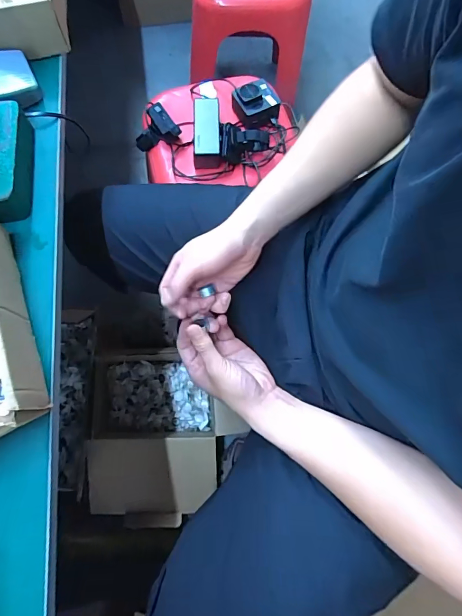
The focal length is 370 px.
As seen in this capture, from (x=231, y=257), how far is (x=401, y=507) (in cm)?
28.2

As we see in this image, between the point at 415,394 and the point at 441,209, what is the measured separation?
15.6 centimetres

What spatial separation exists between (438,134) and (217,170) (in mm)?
468

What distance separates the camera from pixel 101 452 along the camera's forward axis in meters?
0.806

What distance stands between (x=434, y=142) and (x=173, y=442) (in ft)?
2.436

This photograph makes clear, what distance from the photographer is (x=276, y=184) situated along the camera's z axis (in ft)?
1.393

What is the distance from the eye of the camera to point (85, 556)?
2.989 ft

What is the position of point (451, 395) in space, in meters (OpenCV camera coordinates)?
(0.155, 0.058, 0.306)

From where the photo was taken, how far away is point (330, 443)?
442 millimetres

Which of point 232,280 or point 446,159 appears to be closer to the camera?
point 446,159

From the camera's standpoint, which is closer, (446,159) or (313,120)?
(446,159)

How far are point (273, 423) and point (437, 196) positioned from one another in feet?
0.982

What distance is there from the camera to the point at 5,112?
0.335 m

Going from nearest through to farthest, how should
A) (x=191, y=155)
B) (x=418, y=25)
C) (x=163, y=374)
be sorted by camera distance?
(x=418, y=25)
(x=191, y=155)
(x=163, y=374)

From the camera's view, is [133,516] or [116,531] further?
[116,531]

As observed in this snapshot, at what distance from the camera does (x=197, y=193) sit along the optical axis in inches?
21.76

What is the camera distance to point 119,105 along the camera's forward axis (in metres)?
1.290

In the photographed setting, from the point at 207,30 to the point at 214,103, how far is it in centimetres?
45.2

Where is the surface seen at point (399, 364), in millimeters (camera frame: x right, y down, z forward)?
(138, 43, 349)

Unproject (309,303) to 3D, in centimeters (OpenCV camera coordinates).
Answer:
(8.8, -1.0, 46.0)

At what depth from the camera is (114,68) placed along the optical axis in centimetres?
119.7

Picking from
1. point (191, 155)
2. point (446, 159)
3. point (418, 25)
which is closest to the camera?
point (446, 159)

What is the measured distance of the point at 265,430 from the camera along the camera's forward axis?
18.26 inches
